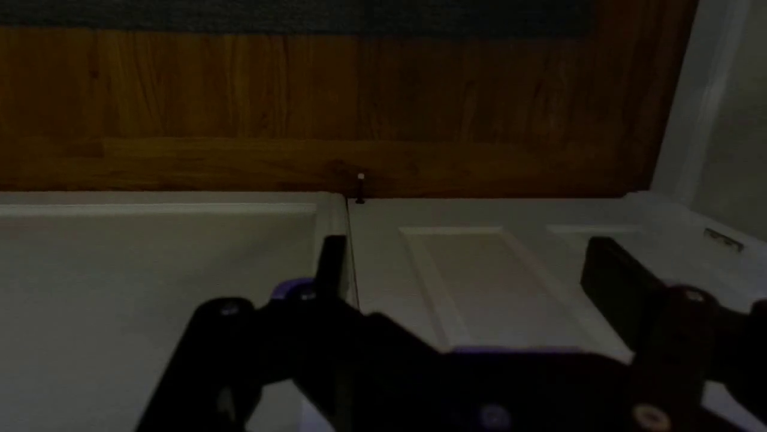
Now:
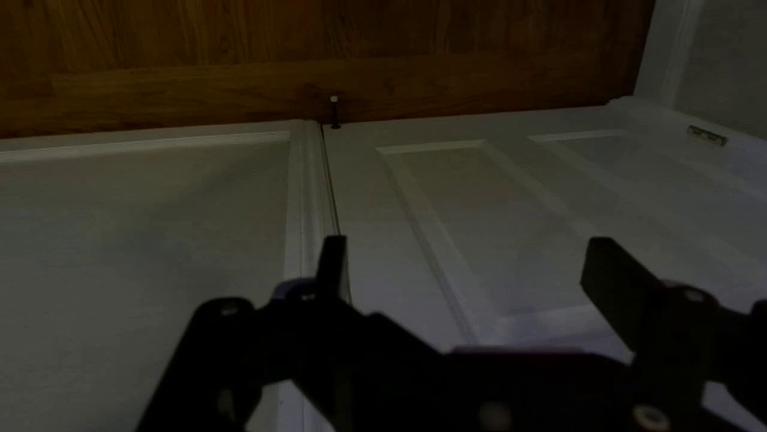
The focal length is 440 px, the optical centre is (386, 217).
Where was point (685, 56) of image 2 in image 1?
[700, 159]
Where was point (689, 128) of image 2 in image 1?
[706, 231]
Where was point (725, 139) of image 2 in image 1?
[742, 246]
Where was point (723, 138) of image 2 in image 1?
[740, 244]
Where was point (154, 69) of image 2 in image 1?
[197, 138]
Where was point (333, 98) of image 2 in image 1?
[360, 175]
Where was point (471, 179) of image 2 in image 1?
[489, 268]
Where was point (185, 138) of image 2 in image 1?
[217, 204]
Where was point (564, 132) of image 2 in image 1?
[581, 225]
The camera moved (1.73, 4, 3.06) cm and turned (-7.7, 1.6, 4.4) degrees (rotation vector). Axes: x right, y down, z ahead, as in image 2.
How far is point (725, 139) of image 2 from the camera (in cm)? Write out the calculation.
Same point in image 1: (742, 246)
Lens distortion: small
With the camera's turn undone = (742, 246) rotated by (7.7, -1.6, -4.4) degrees = (722, 160)
Disparity in y = 160 - 139 = 21 px
Pixels from centre = 160 - 217 = -57 px
Depth = (focal length * move down - pixels from centre * move ahead) / disparity = (440 * 4 - (-57) * 3.06) / 21 = (1760 - (-174.42)) / 21 = 1934.42 / 21 = 92.1 cm
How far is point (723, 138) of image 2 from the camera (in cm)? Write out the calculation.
Same point in image 1: (740, 244)
Lens distortion: small
With the camera's turn undone = (740, 244) rotated by (7.7, -1.6, -4.4) degrees = (721, 159)
Disparity in y = 159 - 138 = 21 px
Pixels from centre = 159 - 217 = -58 px
Depth = (focal length * move down - pixels from centre * move ahead) / disparity = (440 * 4 - (-58) * 3.06) / 21 = (1760 - (-177.48)) / 21 = 1937.48 / 21 = 92.3 cm
